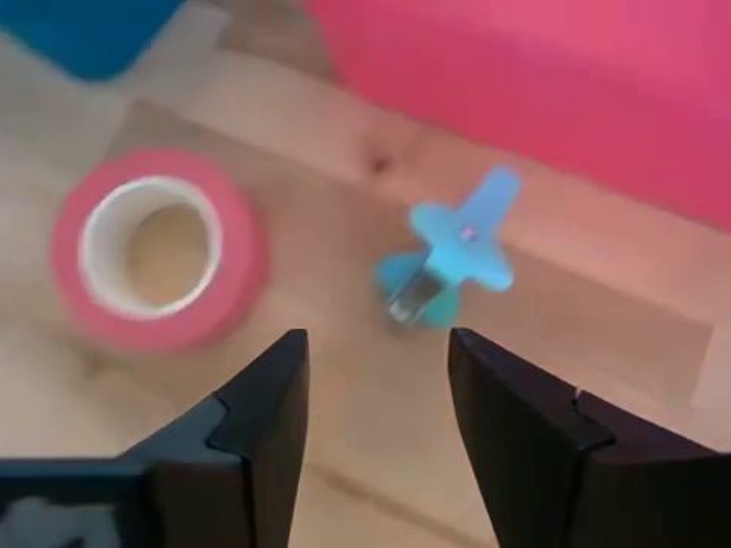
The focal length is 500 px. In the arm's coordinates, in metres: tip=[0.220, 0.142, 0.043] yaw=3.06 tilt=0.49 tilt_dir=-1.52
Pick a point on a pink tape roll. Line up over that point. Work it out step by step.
Pink tape roll: at (156, 250)
Going straight down, the gripper lands at: (388, 348)
Offset right in the picture ≈ -0.082 m
Offset up in the picture ≈ 0.033 m
Picture right, in the arm's axes = (cos(yaw), sin(yaw)) = (cos(3.06), sin(3.06)) = (-0.997, 0.082)
Picture up, in the arm's axes = (-sin(yaw), cos(yaw)) = (-0.082, -0.997)
Move = offset right × picture right + offset up × picture up = -0.082 × (-0.997, 0.082) + 0.033 × (-0.082, -0.997) = (0.079, -0.040) m
Target = tip + move = (0.220, 0.142) + (0.079, -0.040) = (0.299, 0.102) m
Distance to move = √(0.079² + (-0.040)²) = 0.089 m
Lined up before moving (within 0.02 m)? 0.089 ≥ 0.02, so no
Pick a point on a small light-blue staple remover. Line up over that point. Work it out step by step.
Small light-blue staple remover: at (457, 262)
Going straight down, the gripper lands at: (388, 348)
Offset right in the picture ≈ 0.016 m
Offset up in the picture ≈ 0.022 m
Picture right, in the arm's axes = (cos(yaw), sin(yaw)) = (cos(3.06), sin(3.06)) = (-0.997, 0.082)
Picture up, in the arm's axes = (-sin(yaw), cos(yaw)) = (-0.082, -0.997)
Move = offset right × picture right + offset up × picture up = 0.016 × (-0.997, 0.082) + 0.022 × (-0.082, -0.997) = (-0.018, -0.021) m
Target = tip + move = (0.220, 0.142) + (-0.018, -0.021) = (0.202, 0.121) m
Distance to move = √((-0.018)² + (-0.021)²) = 0.028 m
Lined up before moving (within 0.02 m)? 0.028 ≥ 0.02, so no
